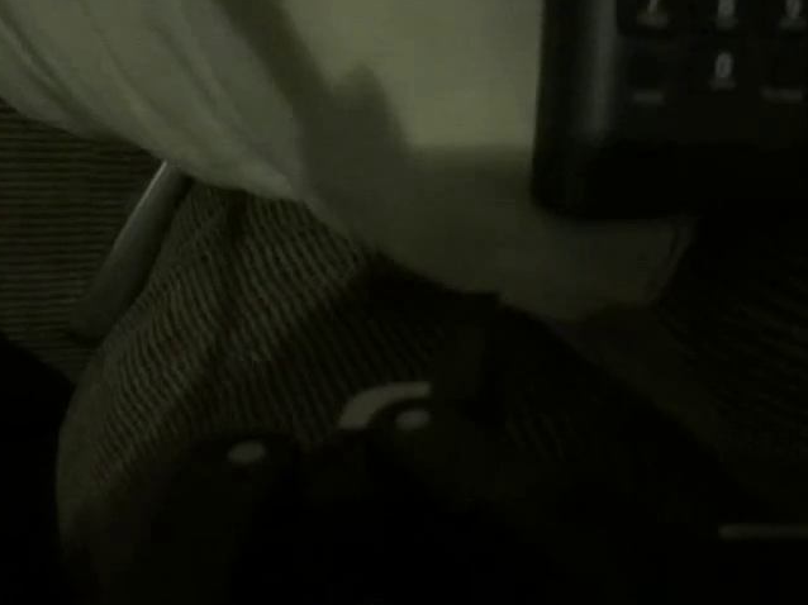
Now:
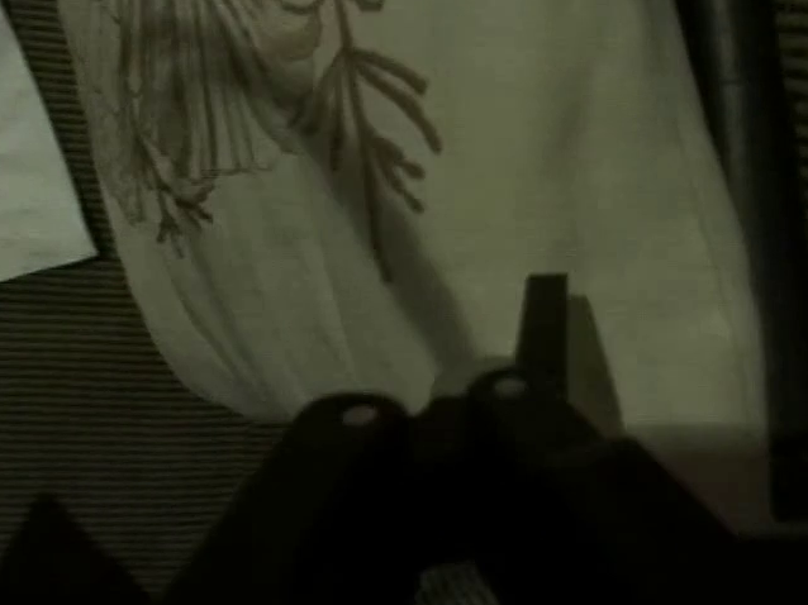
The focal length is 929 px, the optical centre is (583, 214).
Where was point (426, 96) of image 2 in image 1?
out of view
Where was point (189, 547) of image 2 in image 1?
[33, 278]
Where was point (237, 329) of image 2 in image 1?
[53, 27]
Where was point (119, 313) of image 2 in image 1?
out of view
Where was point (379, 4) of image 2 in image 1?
out of view
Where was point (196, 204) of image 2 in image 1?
out of view
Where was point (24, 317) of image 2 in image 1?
out of view
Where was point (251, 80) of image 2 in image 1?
out of view
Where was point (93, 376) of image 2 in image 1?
out of view
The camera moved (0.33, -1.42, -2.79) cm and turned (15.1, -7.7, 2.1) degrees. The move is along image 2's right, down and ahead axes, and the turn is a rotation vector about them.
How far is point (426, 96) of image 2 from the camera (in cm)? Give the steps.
Match in image 1: out of view, so can't triangulate
Estimated depth ≈ 19.3 cm
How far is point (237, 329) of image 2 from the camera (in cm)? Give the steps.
Match in image 1: (53, 27)
Lens distortion: small
With the camera's turn undone = (53, 27) rotated by (-15.1, 7.7, -2.1) degrees = (213, 294)
Parallax in y = 294 - 329 = -35 px
Pixels from centre = 294 - 214 = 80 px
Depth = (focal length · move down - pixels from centre · move ahead) / parallax = (929 · (-1.42) - 80 · (-2.79)) / (-35) = (-1319.18 - (-223.2)) / (-35) = -1095.98 / (-35) = 31.3 cm
